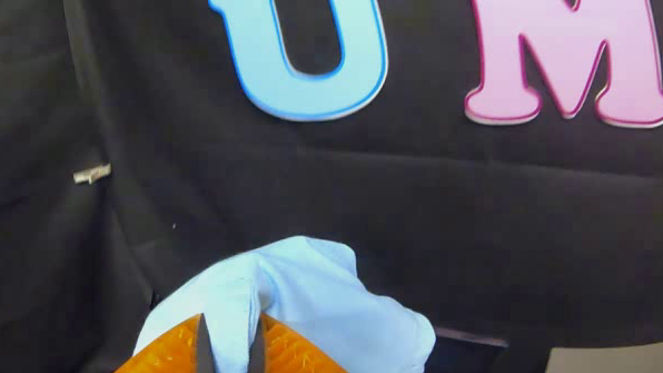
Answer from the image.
Comparing how far the light blue garment @ [325, 308] and the spot at pixel [431, 25] are from the camera, the farther is the spot at pixel [431, 25].
Judging by eye, the spot at pixel [13, 206] is 665 mm from the camera.
The camera is separated from the spot at pixel [367, 334] by 144 mm.
The depth of the spot at pixel [50, 79] is 713 mm.
From the viewpoint of this photo, the spot at pixel [40, 232] is 739 mm away.
The spot at pixel [285, 365] lies at roughly 101 mm from the camera.
The spot at pixel [182, 190] is at a depth of 843 mm.
A string stretched from the light blue garment @ [325, 308] to the spot at pixel [13, 206] would measure 942 mm.
